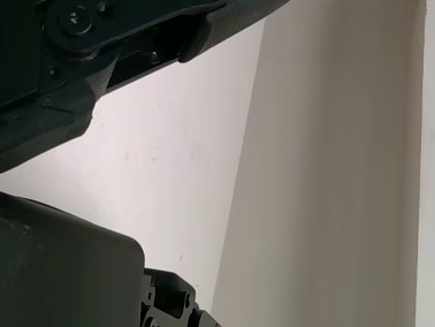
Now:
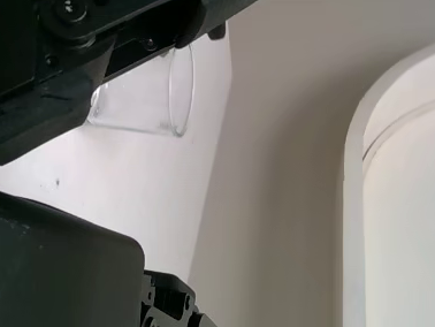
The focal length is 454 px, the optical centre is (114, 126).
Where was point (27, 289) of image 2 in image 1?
on the gripper
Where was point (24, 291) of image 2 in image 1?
on the gripper
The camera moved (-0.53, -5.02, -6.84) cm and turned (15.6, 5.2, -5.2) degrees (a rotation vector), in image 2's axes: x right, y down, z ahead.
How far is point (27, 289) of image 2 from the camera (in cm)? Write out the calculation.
Match in image 1: it moves with the camera, so can't triangulate
Estimated depth ~ 7.0 cm
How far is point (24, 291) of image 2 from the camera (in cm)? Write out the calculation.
Match in image 1: it moves with the camera, so can't triangulate
Estimated depth ~ 7.0 cm
